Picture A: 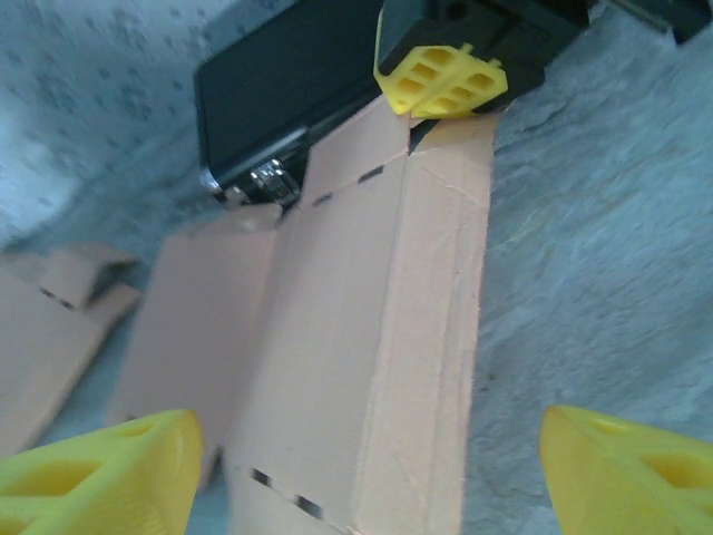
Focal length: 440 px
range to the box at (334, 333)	7.1 inches
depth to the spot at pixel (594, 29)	13.4 inches
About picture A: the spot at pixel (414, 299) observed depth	6.2 inches
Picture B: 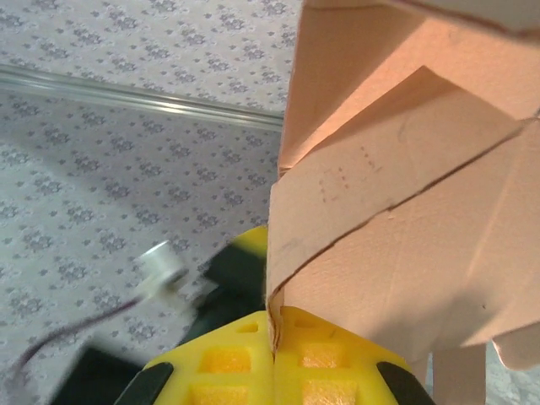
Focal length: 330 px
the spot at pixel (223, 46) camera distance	27.3 inches
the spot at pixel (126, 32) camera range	25.2 inches
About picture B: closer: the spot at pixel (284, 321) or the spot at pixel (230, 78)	the spot at pixel (284, 321)
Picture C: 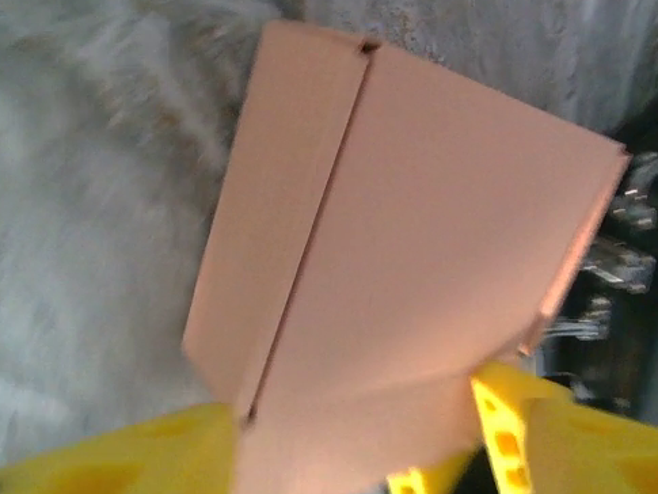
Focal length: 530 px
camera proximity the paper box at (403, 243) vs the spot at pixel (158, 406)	the paper box at (403, 243)
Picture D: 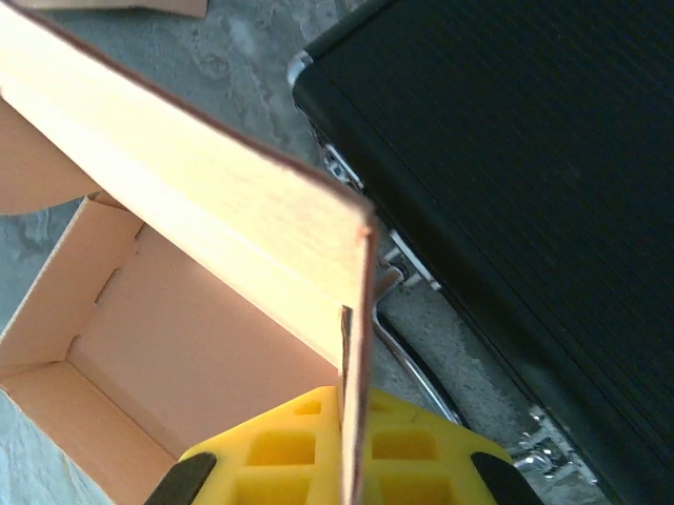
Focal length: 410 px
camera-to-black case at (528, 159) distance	5.9 inches
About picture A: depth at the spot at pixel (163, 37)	21.6 inches
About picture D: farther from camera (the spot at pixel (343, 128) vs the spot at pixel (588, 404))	the spot at pixel (343, 128)
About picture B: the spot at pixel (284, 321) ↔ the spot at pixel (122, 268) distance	25.9 inches
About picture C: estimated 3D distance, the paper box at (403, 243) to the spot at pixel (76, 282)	3.5 inches
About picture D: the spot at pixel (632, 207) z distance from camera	5.6 inches
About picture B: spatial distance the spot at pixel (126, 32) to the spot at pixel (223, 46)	7.5 inches
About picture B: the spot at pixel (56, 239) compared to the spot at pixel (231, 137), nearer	the spot at pixel (56, 239)
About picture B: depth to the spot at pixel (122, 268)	25.9 inches
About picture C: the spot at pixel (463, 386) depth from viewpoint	8.2 inches
